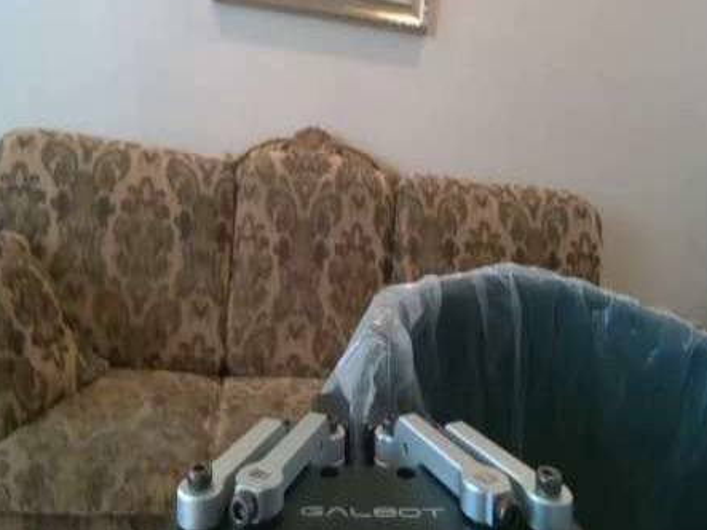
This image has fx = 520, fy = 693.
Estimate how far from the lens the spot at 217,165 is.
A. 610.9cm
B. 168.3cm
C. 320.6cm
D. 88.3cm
B
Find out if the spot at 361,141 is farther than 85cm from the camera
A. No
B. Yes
B
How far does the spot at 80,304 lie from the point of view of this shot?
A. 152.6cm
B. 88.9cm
A
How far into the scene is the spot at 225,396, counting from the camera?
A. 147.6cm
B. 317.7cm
A
